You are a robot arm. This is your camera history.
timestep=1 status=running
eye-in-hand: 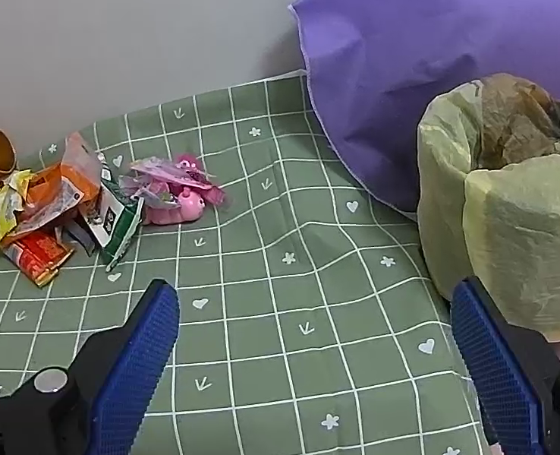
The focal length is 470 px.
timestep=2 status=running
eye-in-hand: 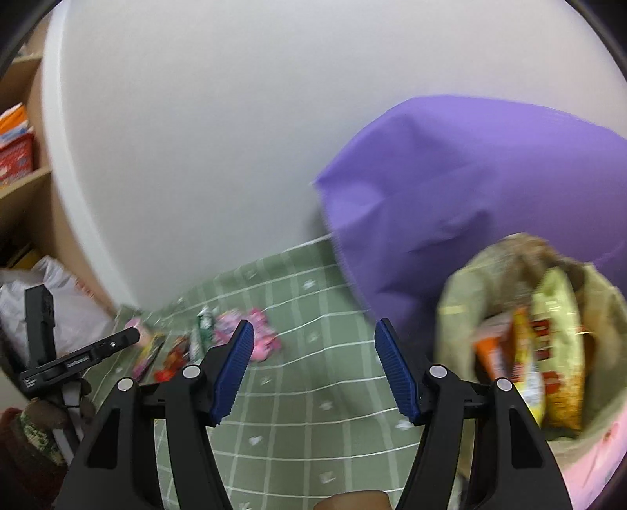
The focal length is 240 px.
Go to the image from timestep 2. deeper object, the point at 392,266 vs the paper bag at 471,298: The point at 392,266
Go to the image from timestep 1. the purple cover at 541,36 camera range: 47.0 cm
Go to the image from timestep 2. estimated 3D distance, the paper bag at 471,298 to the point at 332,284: 22.0 cm
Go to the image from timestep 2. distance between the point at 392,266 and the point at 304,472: 27.6 cm
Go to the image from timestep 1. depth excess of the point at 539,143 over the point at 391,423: 8.7 cm
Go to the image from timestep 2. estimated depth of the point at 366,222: 28.6 cm
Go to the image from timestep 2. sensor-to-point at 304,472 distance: 20.1 cm
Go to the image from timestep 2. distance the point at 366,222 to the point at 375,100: 17.8 cm
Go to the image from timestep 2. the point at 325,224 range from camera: 37.8 cm
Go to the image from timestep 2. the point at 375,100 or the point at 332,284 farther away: The point at 332,284
